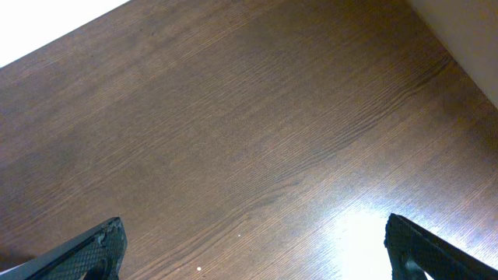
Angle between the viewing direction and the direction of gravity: 12 deg
